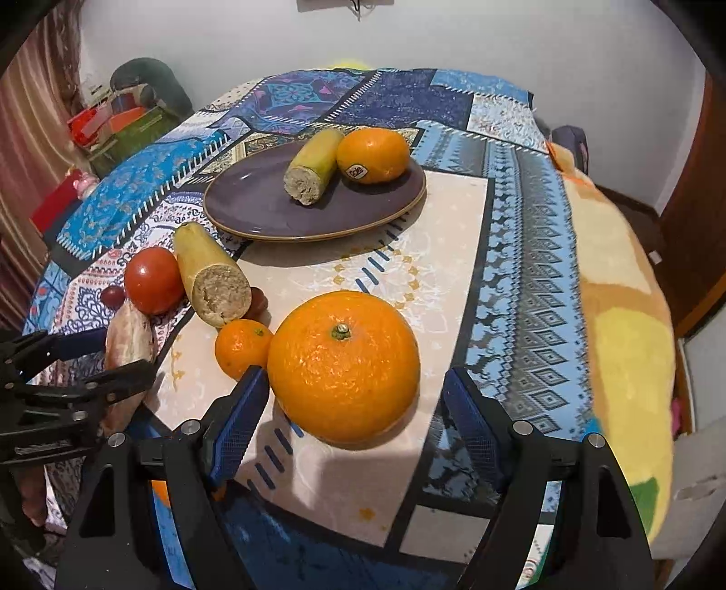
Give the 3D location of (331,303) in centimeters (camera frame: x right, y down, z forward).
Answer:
(-0.9, 0.1, 11.2)

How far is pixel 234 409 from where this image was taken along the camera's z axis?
0.258 ft

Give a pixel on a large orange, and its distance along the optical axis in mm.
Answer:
[343, 366], 96 mm

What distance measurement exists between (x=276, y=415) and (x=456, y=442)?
0.089 m

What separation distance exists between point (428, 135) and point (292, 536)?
402mm

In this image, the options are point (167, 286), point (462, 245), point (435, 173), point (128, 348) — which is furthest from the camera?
point (435, 173)

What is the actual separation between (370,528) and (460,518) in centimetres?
4.2

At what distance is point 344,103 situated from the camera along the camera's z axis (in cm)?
38.8

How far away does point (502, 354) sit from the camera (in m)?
0.137

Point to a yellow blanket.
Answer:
[626,318]

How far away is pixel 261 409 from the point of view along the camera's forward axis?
0.097 meters

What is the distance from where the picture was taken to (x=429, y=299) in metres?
0.164

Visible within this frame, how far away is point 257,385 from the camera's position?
0.318 ft

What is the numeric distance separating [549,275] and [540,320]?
0.043m

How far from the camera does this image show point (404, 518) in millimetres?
98

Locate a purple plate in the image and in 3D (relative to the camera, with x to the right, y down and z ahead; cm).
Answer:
(254, 204), at (-8.5, -8.1, 21.8)

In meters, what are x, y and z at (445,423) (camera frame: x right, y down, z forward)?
(0.044, 0.059, 0.123)

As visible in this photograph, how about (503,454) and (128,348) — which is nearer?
(503,454)

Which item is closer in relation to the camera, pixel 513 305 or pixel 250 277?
pixel 513 305

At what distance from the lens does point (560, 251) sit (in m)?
0.175
